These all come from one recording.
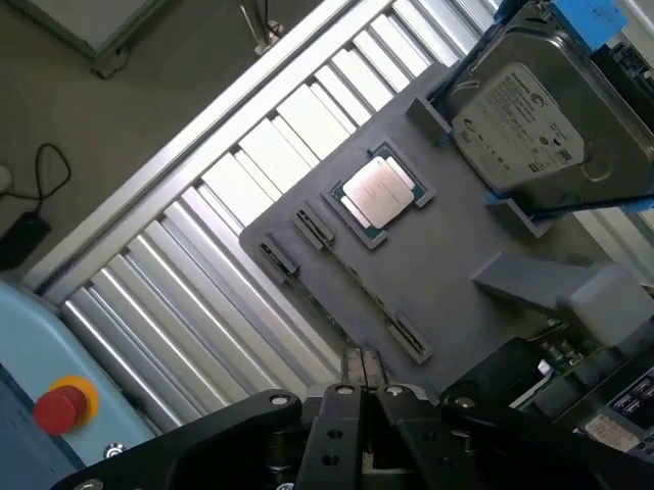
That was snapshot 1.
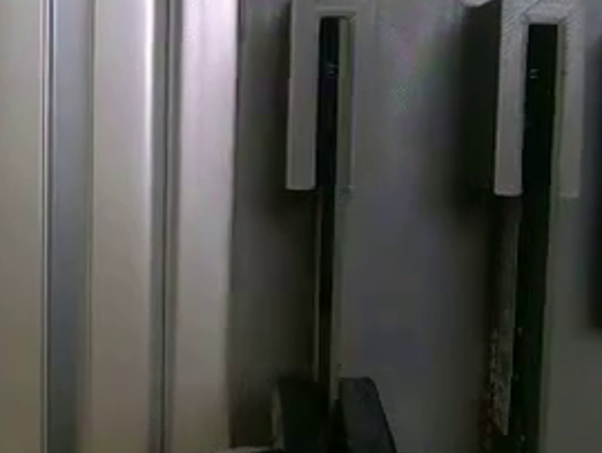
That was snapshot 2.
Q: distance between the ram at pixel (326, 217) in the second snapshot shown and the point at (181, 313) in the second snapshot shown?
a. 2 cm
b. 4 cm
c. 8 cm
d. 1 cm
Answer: b.
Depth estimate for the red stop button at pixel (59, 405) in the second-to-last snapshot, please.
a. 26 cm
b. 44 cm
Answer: a.
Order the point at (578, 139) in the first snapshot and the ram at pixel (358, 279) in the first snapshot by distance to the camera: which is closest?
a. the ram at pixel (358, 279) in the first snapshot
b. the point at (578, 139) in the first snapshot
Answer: b.
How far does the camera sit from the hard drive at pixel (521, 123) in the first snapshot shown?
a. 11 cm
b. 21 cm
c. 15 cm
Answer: b.
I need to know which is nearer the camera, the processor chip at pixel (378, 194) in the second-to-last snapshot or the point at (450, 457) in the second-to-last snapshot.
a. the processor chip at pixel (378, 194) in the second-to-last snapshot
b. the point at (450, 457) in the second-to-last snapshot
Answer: b.
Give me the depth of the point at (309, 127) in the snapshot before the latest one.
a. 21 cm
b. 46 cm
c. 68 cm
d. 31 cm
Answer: d.
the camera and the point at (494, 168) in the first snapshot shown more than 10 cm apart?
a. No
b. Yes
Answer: b.
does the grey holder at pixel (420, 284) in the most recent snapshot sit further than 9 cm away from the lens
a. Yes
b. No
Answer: a.
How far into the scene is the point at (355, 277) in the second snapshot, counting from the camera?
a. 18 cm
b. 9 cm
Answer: a.
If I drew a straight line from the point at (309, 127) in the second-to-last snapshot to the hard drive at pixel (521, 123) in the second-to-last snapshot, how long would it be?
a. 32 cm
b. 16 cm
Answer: b.
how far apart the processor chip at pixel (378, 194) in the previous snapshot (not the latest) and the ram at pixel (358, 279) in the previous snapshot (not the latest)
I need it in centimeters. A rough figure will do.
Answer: 6 cm
